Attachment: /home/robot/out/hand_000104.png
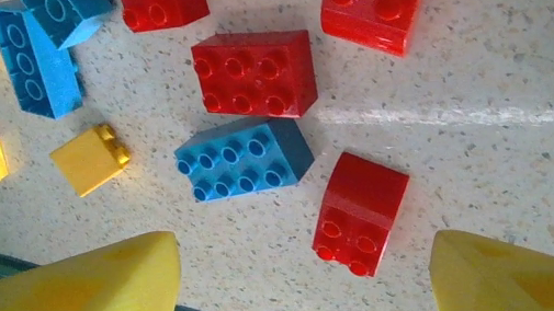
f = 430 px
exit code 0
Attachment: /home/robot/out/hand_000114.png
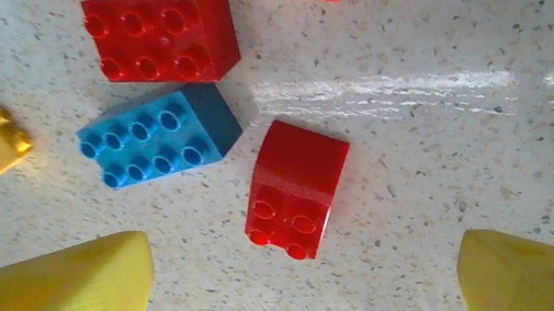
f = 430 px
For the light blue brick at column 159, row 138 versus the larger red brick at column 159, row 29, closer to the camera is the larger red brick.
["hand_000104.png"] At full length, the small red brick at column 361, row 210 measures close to 4.9 cm.
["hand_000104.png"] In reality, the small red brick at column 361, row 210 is 3.1 cm wide.
